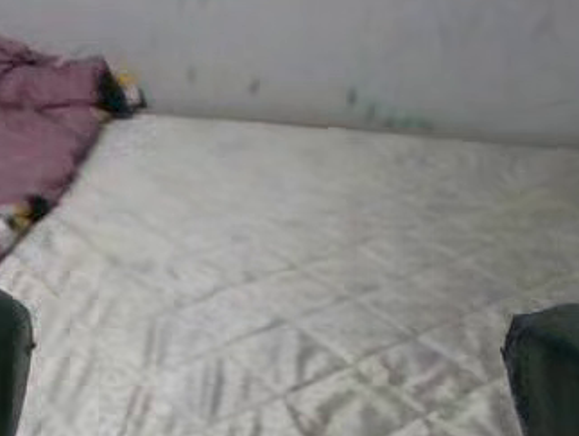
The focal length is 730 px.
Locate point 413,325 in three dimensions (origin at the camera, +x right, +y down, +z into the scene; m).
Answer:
(0.134, 0.119, 0.812)

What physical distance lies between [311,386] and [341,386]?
0.097 feet

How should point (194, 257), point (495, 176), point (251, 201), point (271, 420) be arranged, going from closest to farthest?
1. point (271, 420)
2. point (194, 257)
3. point (251, 201)
4. point (495, 176)

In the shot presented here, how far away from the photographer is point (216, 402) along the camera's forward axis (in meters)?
0.668

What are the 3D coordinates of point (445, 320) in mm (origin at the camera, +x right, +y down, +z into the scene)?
(171, 114, 825)

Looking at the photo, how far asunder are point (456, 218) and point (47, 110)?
2.297 feet

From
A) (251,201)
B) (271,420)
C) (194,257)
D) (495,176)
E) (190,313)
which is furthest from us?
(495,176)

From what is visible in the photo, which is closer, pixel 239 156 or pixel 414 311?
pixel 414 311

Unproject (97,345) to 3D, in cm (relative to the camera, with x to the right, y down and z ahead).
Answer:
(-19.8, 13.1, 73.1)

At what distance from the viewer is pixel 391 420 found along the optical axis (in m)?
0.667

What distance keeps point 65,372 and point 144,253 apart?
24.6cm

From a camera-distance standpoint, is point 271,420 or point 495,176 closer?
point 271,420

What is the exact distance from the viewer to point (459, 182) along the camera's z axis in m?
1.187

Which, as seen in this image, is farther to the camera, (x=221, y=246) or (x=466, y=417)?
(x=221, y=246)

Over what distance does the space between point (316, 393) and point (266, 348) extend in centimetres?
8.4

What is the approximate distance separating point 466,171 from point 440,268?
1.123 ft

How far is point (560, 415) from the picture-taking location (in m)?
0.091

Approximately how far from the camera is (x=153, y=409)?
65.0 centimetres

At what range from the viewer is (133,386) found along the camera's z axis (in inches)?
26.65

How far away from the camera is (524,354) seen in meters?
0.101

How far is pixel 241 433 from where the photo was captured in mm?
633

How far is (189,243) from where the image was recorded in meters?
0.945

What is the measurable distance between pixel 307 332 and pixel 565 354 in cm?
69.9
